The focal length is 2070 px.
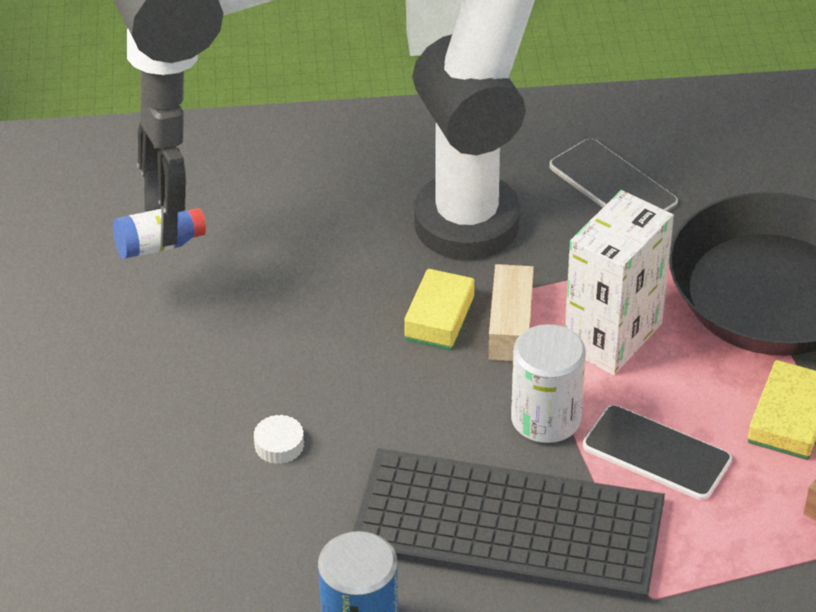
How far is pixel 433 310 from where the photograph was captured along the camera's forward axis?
2266mm

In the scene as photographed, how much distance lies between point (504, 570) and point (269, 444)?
0.289 m

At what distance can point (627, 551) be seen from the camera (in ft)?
6.731

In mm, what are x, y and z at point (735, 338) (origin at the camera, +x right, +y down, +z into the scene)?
(354, 35, 2237)

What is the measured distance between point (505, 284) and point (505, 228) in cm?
10.2

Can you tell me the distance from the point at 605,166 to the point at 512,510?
0.549 meters

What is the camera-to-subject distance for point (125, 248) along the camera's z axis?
7.235ft

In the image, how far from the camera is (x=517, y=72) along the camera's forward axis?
3.645 metres

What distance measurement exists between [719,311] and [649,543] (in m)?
0.351

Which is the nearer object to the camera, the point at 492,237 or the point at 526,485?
the point at 526,485

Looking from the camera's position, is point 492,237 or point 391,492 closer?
point 391,492

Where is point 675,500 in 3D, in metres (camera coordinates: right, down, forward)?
(0.274, 0.199, 2.115)

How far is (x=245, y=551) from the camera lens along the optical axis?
2.079m

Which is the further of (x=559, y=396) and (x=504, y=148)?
(x=504, y=148)

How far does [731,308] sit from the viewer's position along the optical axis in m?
2.302

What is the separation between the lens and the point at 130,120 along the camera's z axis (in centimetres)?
255.2

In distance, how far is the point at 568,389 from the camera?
2114 millimetres
